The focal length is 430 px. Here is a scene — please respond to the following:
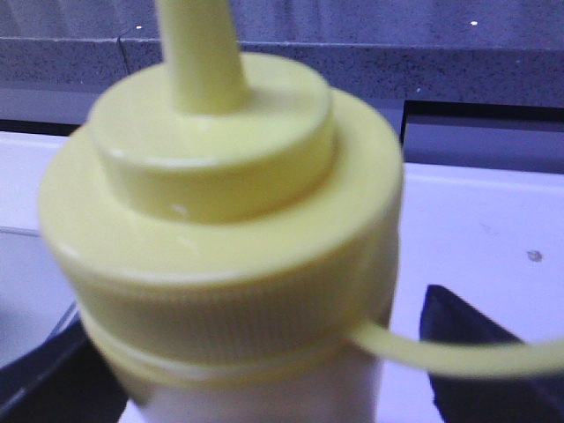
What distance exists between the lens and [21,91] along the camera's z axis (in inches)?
16.53

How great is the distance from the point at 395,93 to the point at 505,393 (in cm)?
26.8

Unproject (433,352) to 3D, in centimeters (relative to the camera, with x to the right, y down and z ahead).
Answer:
(2.9, 2.8, 8.3)

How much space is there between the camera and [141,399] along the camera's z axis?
0.247ft

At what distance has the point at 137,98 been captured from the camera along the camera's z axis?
67mm

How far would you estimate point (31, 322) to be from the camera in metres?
0.210

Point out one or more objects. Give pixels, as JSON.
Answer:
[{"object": "thin yellow tether", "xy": [458, 353]}]

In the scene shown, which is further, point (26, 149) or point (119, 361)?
point (26, 149)

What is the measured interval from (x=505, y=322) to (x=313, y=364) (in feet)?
0.684

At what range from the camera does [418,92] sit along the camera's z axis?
31.1 cm

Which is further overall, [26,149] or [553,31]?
[26,149]

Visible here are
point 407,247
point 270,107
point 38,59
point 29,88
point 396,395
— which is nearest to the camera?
point 270,107

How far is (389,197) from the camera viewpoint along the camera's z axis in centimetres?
6.3

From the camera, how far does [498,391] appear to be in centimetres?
8.0

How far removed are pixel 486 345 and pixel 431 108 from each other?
0.286 meters

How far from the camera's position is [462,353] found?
9.2 centimetres

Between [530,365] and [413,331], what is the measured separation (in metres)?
0.166

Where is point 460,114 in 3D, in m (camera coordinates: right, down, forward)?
(0.140, -0.068, 0.338)
